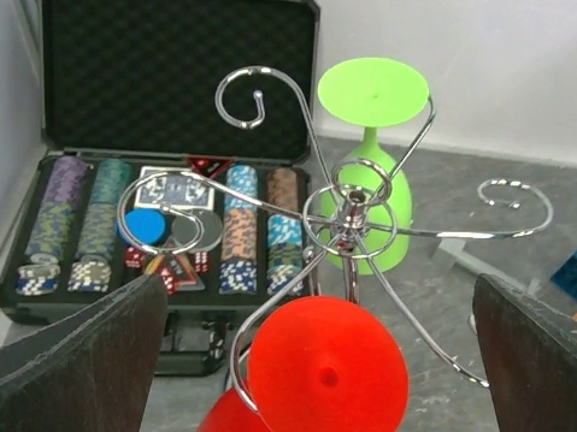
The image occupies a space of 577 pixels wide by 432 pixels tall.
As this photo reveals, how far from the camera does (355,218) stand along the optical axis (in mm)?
297

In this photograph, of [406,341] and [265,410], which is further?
[406,341]

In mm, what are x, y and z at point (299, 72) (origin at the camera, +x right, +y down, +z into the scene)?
(15, -184, 673)

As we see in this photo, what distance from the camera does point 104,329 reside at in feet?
0.361

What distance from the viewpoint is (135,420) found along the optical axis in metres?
0.128

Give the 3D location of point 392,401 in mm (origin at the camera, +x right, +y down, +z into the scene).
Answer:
(45, 81, 223)

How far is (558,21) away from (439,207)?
0.294 metres

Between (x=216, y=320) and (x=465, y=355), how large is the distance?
0.296 meters

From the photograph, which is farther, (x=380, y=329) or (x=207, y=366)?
(x=207, y=366)

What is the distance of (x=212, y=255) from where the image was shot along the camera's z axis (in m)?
0.592

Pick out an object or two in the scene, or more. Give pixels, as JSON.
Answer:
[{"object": "red wine glass", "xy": [329, 377]}]

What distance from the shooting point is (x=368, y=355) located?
0.771 feet

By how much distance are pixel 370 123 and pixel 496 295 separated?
221 mm

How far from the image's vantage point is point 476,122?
0.808 m

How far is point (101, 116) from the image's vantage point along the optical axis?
0.673 meters

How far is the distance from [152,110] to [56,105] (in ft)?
0.381

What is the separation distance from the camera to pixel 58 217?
0.596 metres

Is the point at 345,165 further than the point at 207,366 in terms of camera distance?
No
